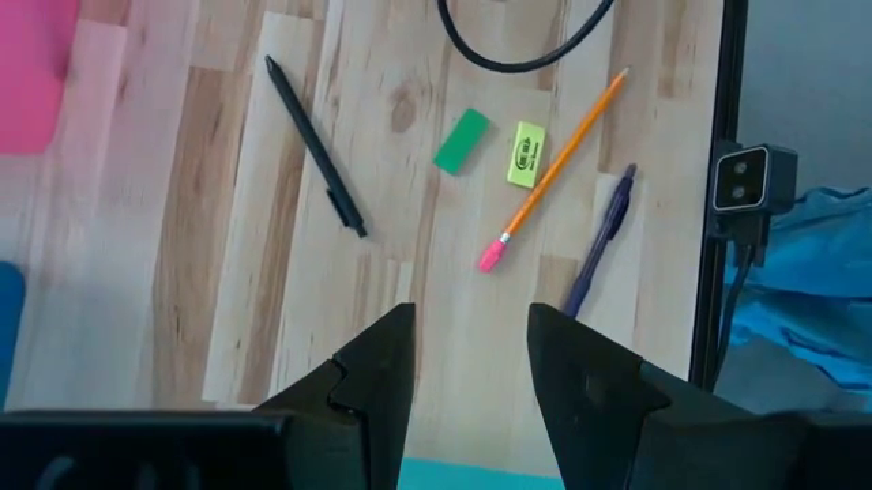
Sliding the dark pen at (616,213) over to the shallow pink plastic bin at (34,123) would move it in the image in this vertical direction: up.
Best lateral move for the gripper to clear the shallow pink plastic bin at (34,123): right.
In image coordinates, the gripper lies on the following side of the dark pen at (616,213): left.
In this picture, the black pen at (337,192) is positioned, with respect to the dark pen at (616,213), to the left.
